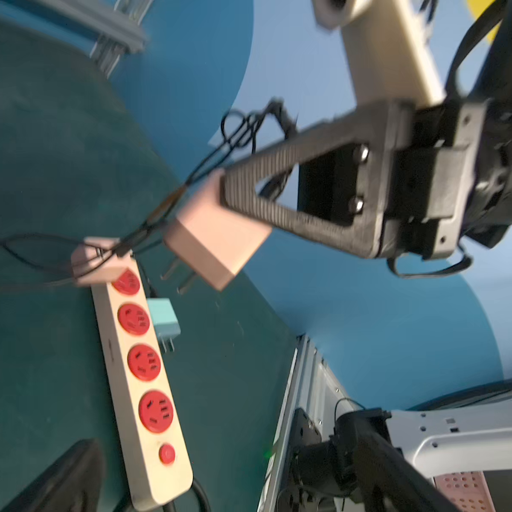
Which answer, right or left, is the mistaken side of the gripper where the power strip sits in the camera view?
Right.
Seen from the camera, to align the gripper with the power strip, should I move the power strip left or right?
Right.
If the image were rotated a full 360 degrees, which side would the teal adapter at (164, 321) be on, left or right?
Left.
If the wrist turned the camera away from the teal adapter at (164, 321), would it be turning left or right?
Right.
